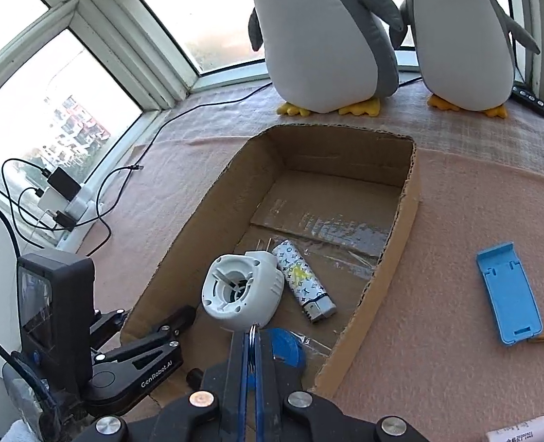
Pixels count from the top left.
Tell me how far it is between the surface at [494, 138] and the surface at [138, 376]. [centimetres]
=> About 40.0 cm, straight-line.
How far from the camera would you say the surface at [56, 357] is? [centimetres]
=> About 12.7 cm from the camera.
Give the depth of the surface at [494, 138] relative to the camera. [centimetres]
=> 25.8 cm, roughly.
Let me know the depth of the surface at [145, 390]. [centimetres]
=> The depth is 16.6 cm.
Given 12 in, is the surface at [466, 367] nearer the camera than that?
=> Yes.
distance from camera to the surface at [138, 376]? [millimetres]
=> I'd say 163 mm.
